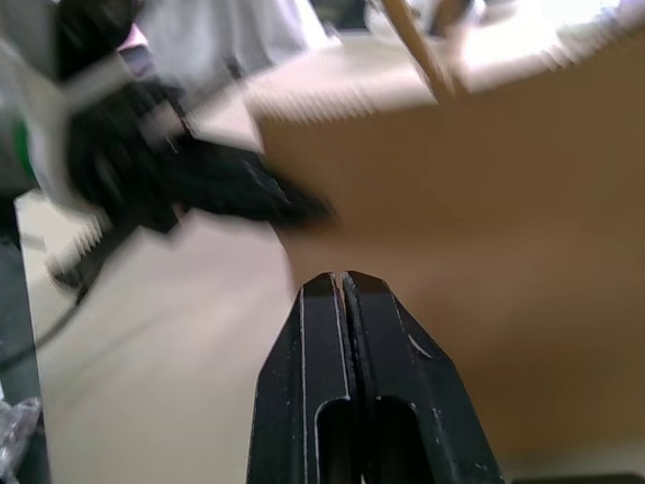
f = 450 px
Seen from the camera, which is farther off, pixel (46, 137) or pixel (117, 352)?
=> pixel (117, 352)
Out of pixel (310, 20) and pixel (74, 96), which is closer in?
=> pixel (74, 96)
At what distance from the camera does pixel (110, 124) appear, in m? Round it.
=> about 0.17 m
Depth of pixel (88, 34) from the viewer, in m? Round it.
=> about 0.16 m
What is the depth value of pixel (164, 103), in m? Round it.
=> about 0.18 m
